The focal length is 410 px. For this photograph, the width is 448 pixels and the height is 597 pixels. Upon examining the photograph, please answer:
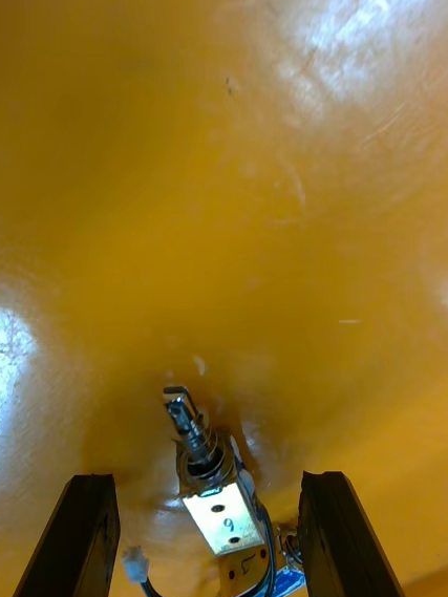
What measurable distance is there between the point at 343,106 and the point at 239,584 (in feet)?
0.446

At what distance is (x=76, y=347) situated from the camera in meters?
0.082

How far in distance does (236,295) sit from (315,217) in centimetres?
2.0

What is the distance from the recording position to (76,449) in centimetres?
9.9

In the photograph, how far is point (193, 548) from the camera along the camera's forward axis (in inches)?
5.29

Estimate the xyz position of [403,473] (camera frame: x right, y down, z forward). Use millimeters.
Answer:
(53, 52, 124)

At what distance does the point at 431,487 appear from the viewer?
5.16 inches

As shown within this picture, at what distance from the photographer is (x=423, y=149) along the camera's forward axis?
0.222 ft

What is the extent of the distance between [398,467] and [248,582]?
58 millimetres

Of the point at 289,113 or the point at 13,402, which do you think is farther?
the point at 13,402

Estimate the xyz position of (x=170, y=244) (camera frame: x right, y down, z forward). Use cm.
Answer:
(-0.9, -0.9, 7.2)

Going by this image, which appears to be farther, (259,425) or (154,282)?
(259,425)

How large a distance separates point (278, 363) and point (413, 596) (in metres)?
0.152

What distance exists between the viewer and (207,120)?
0.200 ft

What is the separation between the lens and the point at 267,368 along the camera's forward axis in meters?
0.092

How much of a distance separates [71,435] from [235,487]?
0.040 m

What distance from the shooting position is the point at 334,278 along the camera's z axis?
0.263ft

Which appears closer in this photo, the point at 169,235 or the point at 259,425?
the point at 169,235

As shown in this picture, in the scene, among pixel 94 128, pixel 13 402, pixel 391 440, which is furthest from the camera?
pixel 391 440

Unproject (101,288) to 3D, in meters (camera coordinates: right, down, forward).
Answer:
(-0.022, -0.002, 0.075)

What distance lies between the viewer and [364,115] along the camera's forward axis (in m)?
0.063

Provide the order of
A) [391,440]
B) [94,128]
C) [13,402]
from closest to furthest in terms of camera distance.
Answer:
[94,128], [13,402], [391,440]
